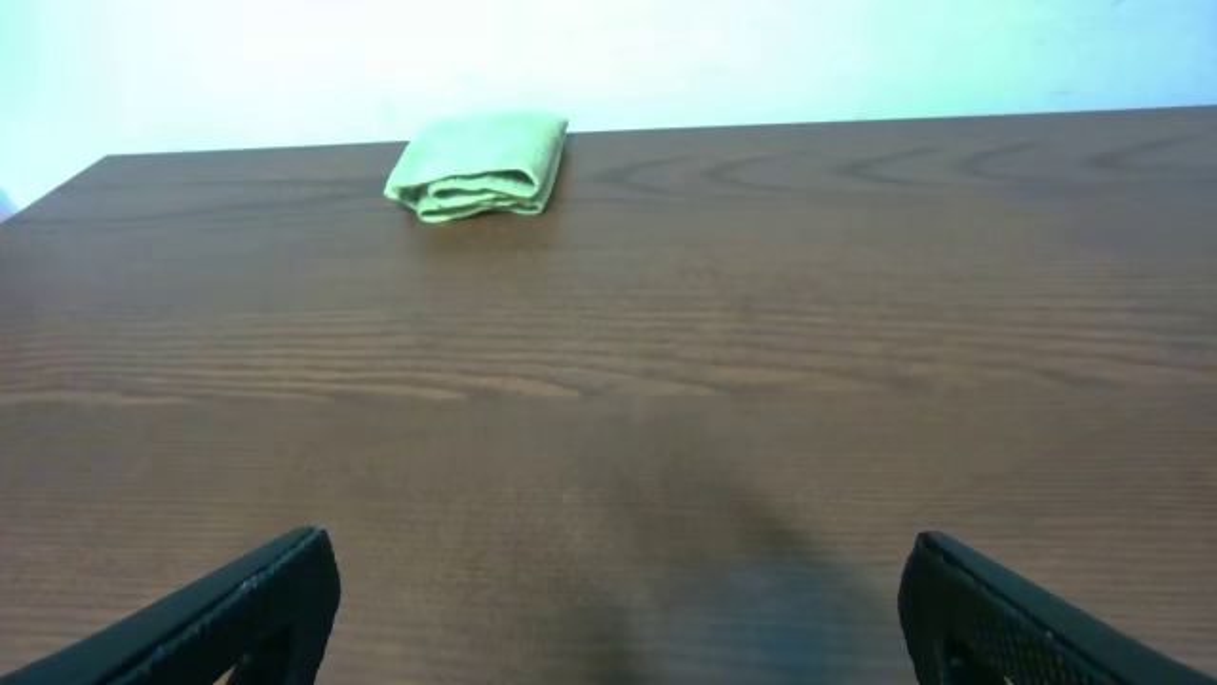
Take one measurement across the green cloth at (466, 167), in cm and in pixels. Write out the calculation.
Physical size: about 12.7 cm
Edge pixels: (391, 173), (557, 160)
Apparent size = sqrt((557 - 391)^2 + (173 - 160)^2) = 167 px
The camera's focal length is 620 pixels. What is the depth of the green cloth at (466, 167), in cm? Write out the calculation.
Depth = focal length * physical size / apparent size = 620 * 12.7 / 167 = 47.1 cm
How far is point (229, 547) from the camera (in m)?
0.271
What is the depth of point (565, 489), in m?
0.284
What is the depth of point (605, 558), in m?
0.257
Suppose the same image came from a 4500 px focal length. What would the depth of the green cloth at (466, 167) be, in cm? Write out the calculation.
Depth = focal length * physical size / apparent size = 4500 * 12.7 / 167 = 342.2 cm
